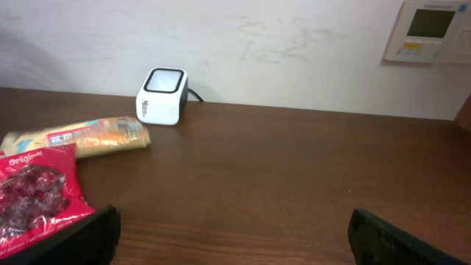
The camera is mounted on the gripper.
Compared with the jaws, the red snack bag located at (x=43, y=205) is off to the left.
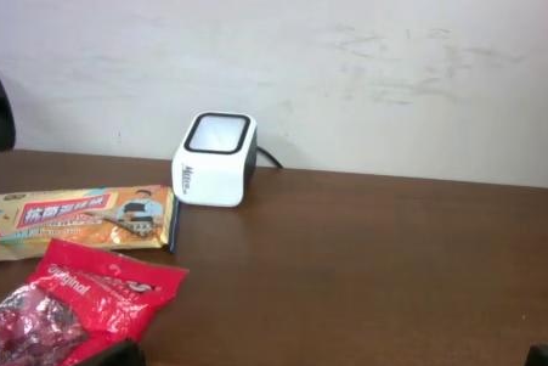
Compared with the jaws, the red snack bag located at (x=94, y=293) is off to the left.
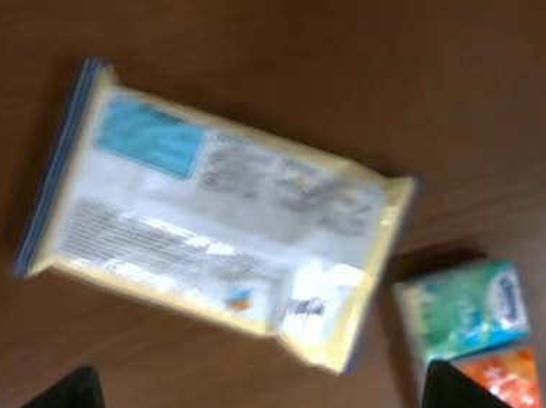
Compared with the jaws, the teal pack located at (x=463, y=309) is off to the right.
